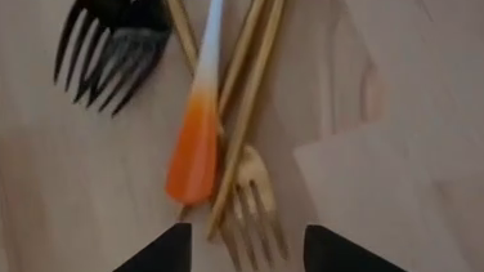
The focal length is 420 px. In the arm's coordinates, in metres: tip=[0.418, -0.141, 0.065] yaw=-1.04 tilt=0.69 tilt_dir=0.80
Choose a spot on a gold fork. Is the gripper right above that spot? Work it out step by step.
Gold fork: at (259, 218)
Where the gripper would land: (278, 271)
Gap right in the picture ~ -0.007 m
Gap up in the picture ~ 0.022 m
Picture right, in the arm's axes = (cos(yaw), sin(yaw)) = (cos(-1.04), sin(-1.04)) = (0.506, -0.862)
Picture up, in the arm's axes = (-sin(yaw), cos(yaw)) = (0.862, 0.506)
Move = gap right * picture right + gap up * picture up = -0.007 * (0.506, -0.862) + 0.022 * (0.862, 0.506) = (0.015, 0.017) m
New position = tip + move = (0.418, -0.141) + (0.015, 0.017) = (0.433, -0.124) m
Length of the move = sqrt(0.015**2 + 0.017**2) = 0.023 m
Lined up (within 0.02 m)? 0.023 >= 0.02, so no
